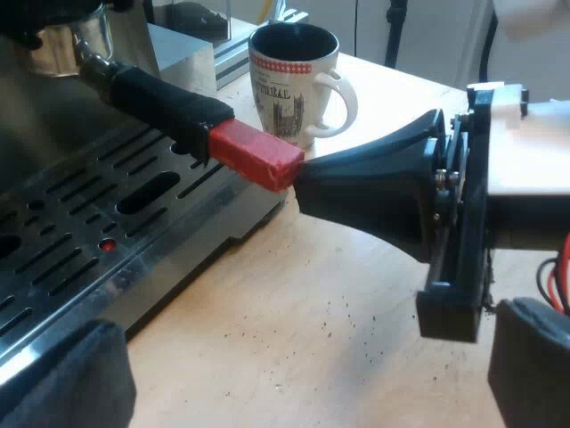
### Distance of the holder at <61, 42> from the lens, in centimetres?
30.8 centimetres

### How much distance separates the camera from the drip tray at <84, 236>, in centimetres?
35.9 centimetres

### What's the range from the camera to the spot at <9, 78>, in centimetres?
36.1 centimetres

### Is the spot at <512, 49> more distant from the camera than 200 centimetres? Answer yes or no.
no

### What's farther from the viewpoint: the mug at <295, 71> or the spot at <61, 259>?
the mug at <295, 71>

